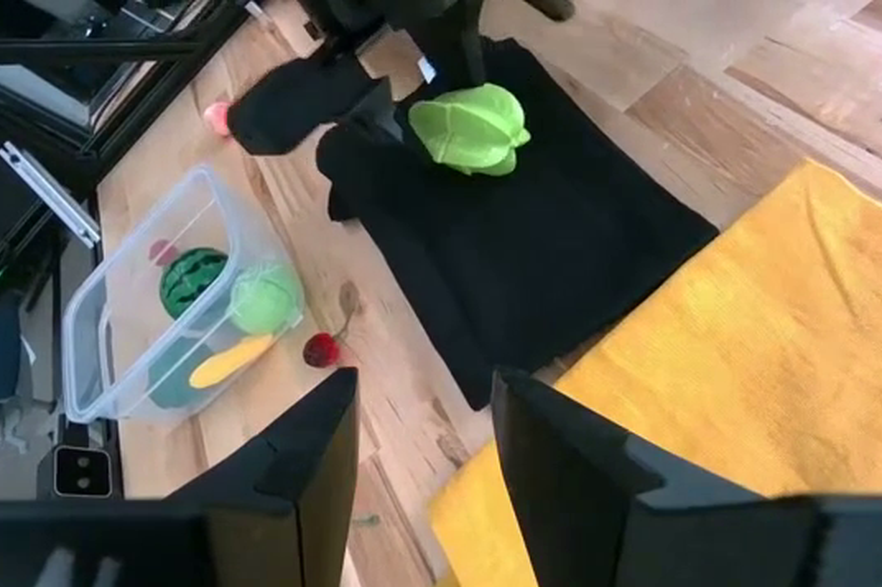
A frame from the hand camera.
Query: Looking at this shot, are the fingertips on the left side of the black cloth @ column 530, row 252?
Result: Yes.
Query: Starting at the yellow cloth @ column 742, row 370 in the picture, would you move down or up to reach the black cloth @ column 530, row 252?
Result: Up.
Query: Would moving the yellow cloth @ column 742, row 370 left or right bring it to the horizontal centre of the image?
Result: Left.
